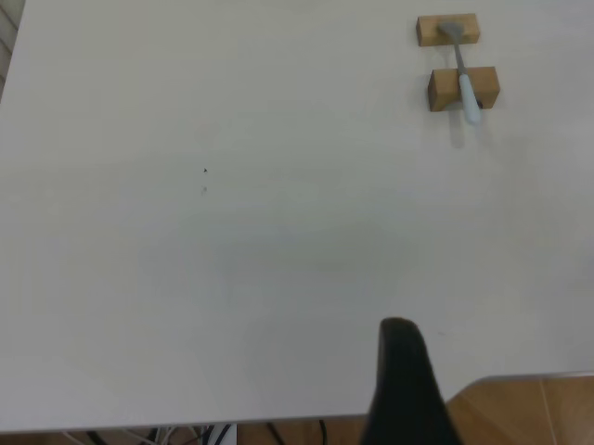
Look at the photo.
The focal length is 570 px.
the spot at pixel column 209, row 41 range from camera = 60.2 centimetres
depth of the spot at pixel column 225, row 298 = 48.8 centimetres
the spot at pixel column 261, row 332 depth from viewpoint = 47.5 centimetres
